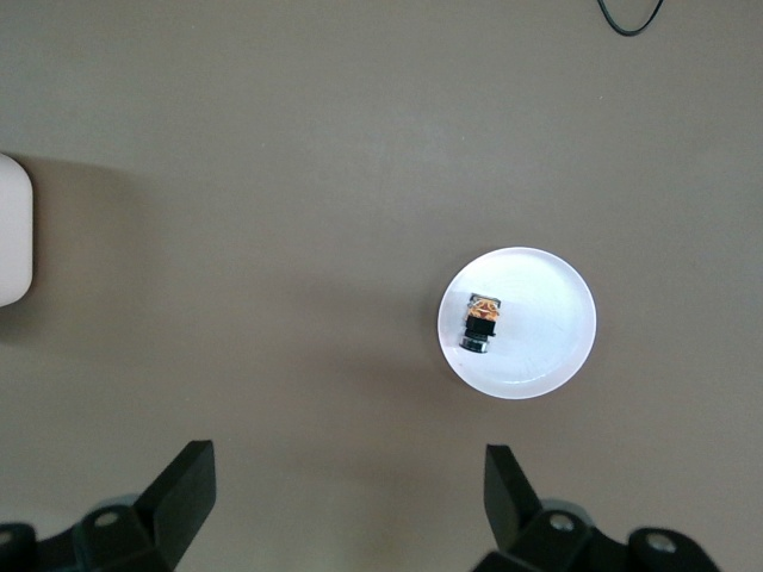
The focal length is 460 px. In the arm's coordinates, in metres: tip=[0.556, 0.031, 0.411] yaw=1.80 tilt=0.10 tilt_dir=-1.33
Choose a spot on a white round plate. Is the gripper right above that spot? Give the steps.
White round plate: at (541, 344)
Where the gripper would land: (406, 296)
Error right in the image ≈ 0.166 m
Error up in the image ≈ -0.059 m
Image right, in the arm's axes = (cos(yaw), sin(yaw)) = (cos(1.80), sin(1.80)) = (-0.227, 0.974)
Image up, in the arm's axes = (-sin(yaw), cos(yaw)) = (-0.974, -0.227)
Move = error right × image right + error up × image up = 0.166 × (-0.227, 0.974) + (-0.059) × (-0.974, -0.227) = (0.020, 0.175) m
New position = tip + move = (0.556, 0.031) + (0.020, 0.175) = (0.576, 0.206) m
Distance to move = √(0.020² + 0.175²) = 0.176 m
Lined up (within 0.02 m)? 0.176 ≥ 0.02, so no
